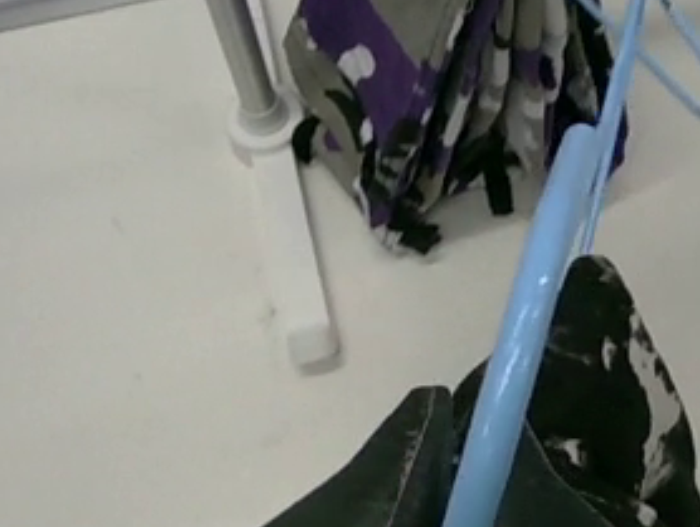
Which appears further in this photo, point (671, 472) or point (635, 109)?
point (635, 109)

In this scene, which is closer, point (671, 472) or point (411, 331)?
point (671, 472)

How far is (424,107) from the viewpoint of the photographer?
22.08 inches

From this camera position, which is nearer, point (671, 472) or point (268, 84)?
point (671, 472)

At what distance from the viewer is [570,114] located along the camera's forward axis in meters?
0.599

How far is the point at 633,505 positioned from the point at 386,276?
40.1 cm

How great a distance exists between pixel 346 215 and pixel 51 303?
21.0cm

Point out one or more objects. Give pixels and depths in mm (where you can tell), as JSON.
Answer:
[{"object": "blue wire", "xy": [514, 379]}, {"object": "trousers", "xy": [628, 404], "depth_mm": 297}]

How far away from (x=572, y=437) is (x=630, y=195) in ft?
1.379

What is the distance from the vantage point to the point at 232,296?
0.693m

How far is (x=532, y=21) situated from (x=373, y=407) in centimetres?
26.7

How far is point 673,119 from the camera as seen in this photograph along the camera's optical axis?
0.696 metres

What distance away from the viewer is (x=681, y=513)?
30.4 centimetres

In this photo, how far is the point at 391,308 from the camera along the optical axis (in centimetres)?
67.0

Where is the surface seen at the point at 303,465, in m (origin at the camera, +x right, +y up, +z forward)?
(-0.028, -0.128, 0.634)

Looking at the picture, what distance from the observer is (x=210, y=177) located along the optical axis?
0.736 metres

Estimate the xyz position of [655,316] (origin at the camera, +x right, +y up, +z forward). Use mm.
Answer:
(204, -35, 635)

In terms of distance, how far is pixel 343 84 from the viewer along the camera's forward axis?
0.666 m
